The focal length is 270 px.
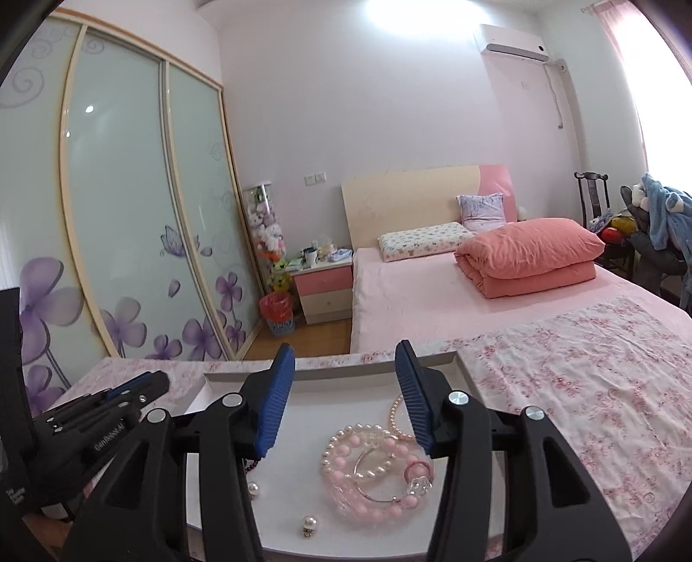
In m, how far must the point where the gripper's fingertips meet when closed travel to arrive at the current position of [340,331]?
1.806

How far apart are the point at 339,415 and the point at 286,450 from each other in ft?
0.221

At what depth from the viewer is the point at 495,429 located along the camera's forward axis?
6.2cm

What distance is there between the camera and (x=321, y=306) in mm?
2026

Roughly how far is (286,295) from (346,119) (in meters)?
1.509

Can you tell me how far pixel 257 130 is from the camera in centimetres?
194.3

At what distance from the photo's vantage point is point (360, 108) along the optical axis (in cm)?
185.6

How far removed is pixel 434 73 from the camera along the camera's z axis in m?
1.693

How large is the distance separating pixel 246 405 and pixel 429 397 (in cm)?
5.9

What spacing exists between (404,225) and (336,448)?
1.999 m

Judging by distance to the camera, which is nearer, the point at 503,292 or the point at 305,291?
the point at 503,292

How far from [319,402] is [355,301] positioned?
3.453ft

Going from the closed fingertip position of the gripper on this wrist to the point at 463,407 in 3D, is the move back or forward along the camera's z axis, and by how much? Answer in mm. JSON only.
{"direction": "back", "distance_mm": 61}

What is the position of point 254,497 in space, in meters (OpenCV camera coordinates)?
(-0.079, 0.188, 0.164)

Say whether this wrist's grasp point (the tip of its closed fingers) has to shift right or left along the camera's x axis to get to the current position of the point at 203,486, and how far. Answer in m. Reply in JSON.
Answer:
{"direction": "left", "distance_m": 0.035}

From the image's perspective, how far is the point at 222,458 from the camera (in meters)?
0.052

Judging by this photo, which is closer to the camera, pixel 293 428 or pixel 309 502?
pixel 309 502

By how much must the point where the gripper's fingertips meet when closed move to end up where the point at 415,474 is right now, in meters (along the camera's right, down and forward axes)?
(0.056, 0.121, 0.040)

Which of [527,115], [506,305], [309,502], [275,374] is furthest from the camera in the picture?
[527,115]

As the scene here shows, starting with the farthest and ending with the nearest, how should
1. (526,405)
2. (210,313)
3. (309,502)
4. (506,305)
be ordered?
(210,313) > (506,305) > (526,405) > (309,502)

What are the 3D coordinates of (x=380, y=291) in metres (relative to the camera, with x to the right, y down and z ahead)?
(0.174, 0.052, 1.332)

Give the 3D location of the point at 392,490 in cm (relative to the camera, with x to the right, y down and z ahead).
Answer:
(3.7, 16.5, 16.0)

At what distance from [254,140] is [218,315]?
1.476 metres

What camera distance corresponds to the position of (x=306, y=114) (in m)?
1.890

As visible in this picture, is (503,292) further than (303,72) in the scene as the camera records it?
No

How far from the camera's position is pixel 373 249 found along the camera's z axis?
6.677 feet

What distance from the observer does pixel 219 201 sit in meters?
1.796
